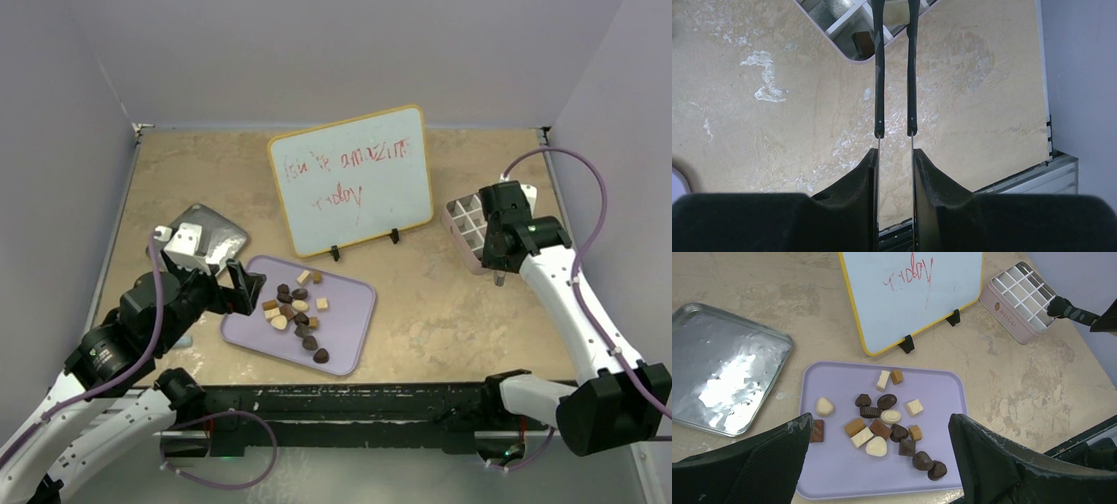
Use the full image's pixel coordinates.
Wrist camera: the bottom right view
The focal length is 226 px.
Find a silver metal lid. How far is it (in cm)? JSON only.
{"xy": [724, 383], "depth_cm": 34.7}
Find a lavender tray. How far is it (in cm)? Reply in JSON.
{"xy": [840, 472], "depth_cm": 34.7}
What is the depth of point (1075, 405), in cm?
54.9
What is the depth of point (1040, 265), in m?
0.765
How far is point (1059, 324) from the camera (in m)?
0.656
